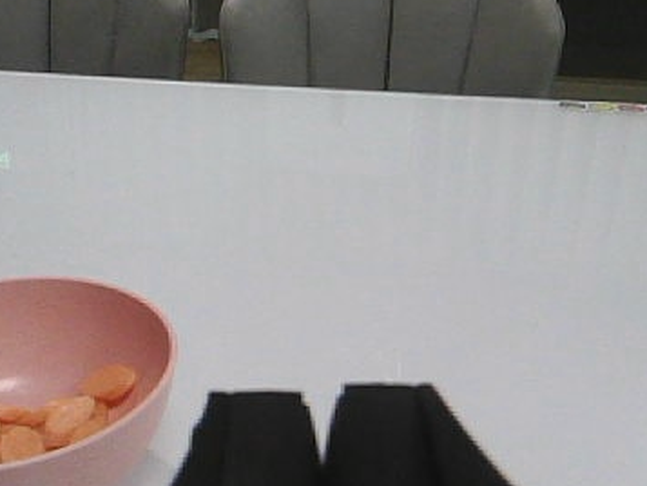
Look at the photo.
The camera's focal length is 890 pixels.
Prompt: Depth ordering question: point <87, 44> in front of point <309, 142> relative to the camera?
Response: No.

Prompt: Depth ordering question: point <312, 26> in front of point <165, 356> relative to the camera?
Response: No.

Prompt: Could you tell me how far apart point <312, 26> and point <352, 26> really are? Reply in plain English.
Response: Measured point to point, point <312, 26> and point <352, 26> are 0.06 m apart.

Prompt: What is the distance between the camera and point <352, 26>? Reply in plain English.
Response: Seen from the camera, point <352, 26> lies at a depth of 1.30 m.

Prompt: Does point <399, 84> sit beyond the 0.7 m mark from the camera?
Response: Yes.

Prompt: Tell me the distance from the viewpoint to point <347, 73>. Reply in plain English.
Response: Relative to the camera, point <347, 73> sits at a depth of 1.32 m.

